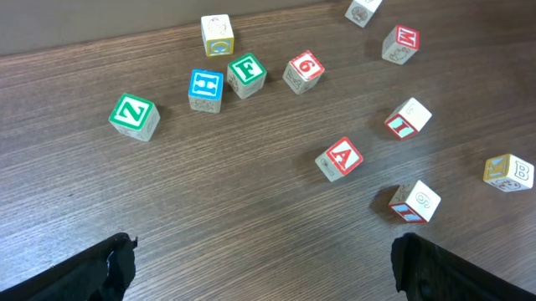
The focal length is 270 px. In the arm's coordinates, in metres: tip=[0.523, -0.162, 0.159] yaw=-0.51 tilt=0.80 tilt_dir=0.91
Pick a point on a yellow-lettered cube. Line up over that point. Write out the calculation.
Yellow-lettered cube: at (216, 29)
Where the gripper would land: (239, 245)
Offset right in the picture ≈ -0.035 m
Offset up in the picture ≈ 0.216 m
Picture right, in the arm's axes = (cos(yaw), sin(yaw)) = (cos(-0.51), sin(-0.51)) = (0.873, -0.488)
Picture up, in the arm's axes = (-sin(yaw), cos(yaw)) = (0.488, 0.873)
Move = offset right × picture right + offset up × picture up = -0.035 × (0.873, -0.488) + 0.216 × (0.488, 0.873) = (0.075, 0.206) m
New position = tip + move = (0.523, -0.162) + (0.075, 0.206) = (0.598, 0.044) m
Length of the move = √(0.075² + 0.206²) = 0.219 m
Lined up before the move (within 0.02 m)? 0.219 ≥ 0.02, so no
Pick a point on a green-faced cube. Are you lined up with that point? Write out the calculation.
Green-faced cube: at (246, 71)
Where the gripper would land: (239, 245)
Offset right in the picture ≈ -0.001 m
Offset up in the picture ≈ 0.166 m
Picture right, in the arm's axes = (cos(yaw), sin(yaw)) = (cos(-0.51), sin(-0.51)) = (0.873, -0.488)
Picture up, in the arm's axes = (-sin(yaw), cos(yaw)) = (0.488, 0.873)
Move = offset right × picture right + offset up × picture up = -0.001 × (0.873, -0.488) + 0.166 × (0.488, 0.873) = (0.080, 0.145) m
New position = tip + move = (0.523, -0.162) + (0.080, 0.145) = (0.603, -0.017) m
Length of the move = √(0.080² + 0.145²) = 0.166 m
Lined up (within 0.02 m)? 0.166 ≥ 0.02, so no
